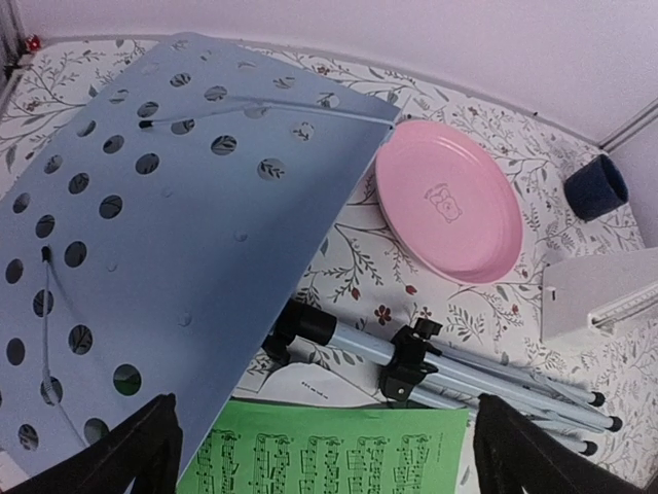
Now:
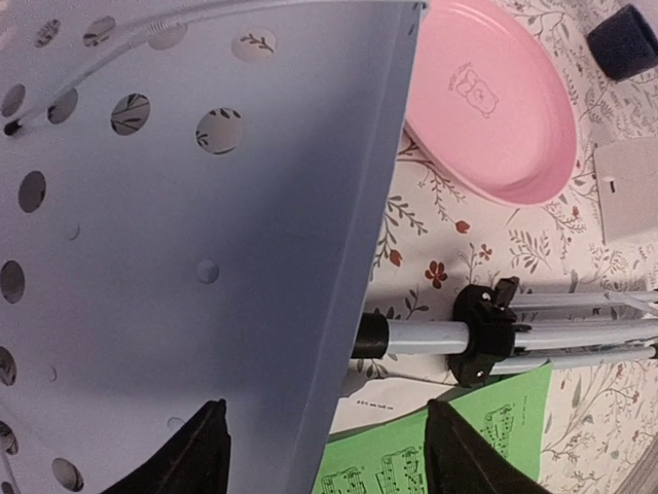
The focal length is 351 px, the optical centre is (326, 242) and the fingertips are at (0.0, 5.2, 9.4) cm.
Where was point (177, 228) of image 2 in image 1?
[232, 211]
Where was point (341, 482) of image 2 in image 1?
[272, 444]
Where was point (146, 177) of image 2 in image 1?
[223, 181]
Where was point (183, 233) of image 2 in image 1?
[235, 214]
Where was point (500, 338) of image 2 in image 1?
[415, 353]
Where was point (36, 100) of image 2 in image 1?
[165, 115]
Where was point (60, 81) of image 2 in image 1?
[183, 111]
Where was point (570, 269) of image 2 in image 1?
[501, 350]
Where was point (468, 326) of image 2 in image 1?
[395, 346]
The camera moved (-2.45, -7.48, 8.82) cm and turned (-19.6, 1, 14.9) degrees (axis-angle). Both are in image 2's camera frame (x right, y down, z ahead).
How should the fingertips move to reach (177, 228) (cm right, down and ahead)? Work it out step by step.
Match in image 1: (232, 211)
Lens distortion: small
Without the rotation = (232, 211) rotated by (19.6, -1, -14.9) degrees = (196, 112)
Parallax in y = 112 - 228 = -116 px
Pixels from centre = 112 - 242 = -130 px
Depth = (focal length * move down - pixels from centre * move ahead) / parallax = (351 * (-7.48) - (-130) * 8.82) / (-116) = (-2625.48 - (-1146.6)) / (-116) = -1478.88 / (-116) = 12.7 cm
Right of the camera ≈ -5.8 cm
Down from the camera ≈ -0.5 cm
From the fingertips = (right, down, depth) - fingertips = (-5.8, -0.5, 12.7) - (0.0, 5.2, 9.4) = (-5.8, -5.7, 3.3) cm
Between the fingers? no
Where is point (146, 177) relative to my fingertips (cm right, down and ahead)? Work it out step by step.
Match in image 1: (223, 181)
Lens distortion: significant, but it mostly cancels in the depth
Without the rotation = (223, 181) rotated by (19.6, -1, -14.9) degrees = (173, 80)
Parallax in y = 80 - 177 = -97 px
Pixels from centre = 80 - 242 = -162 px
Depth = (focal length * move down - pixels from centre * move ahead) / parallax = (351 * (-7.48) - (-162) * 8.82) / (-97) = (-2625.48 - (-1428.84)) / (-97) = -1196.64 / (-97) = 12.3 cm
Right of the camera ≈ -7.0 cm
Down from the camera ≈ -2.5 cm
From the fingertips = (right, down, depth) - fingertips = (-7.0, -2.5, 12.3) - (0.0, 5.2, 9.4) = (-7.0, -7.7, 2.9) cm
Between the fingers? no
